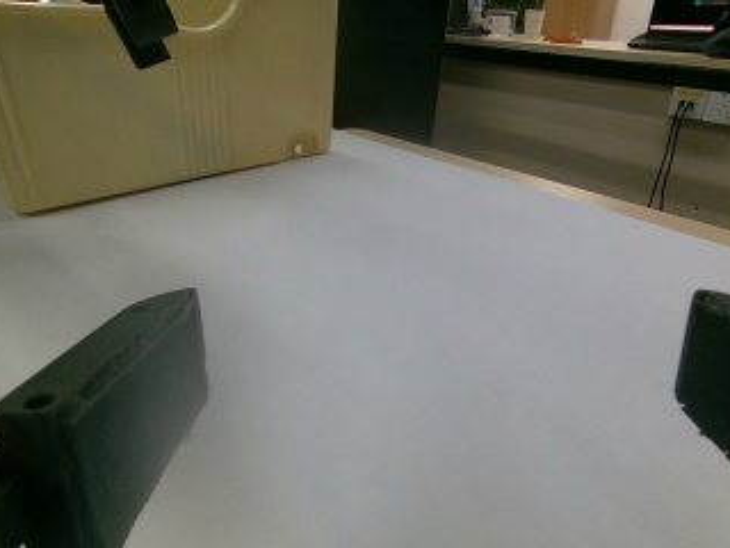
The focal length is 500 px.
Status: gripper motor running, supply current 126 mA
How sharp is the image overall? Somewhat soft and grainy
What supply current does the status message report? 126 mA
What distance separates the bin at (119, 103) from the point at (680, 147)? 138.0 cm.
How far is the point at (587, 396) from where the picture was taken? 23.1 cm.
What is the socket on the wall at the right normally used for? It is used to supply electricity to devices that are plugged into it.
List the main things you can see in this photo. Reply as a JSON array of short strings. ["two dark gripper fingers", "white table surface", "cream plastic container", "black object hanging over the container's edge", "wall socket with cables", "desk in the background", "dark laptop"]
The point at (664, 151) and the point at (39, 272): distance? 146.9 cm.
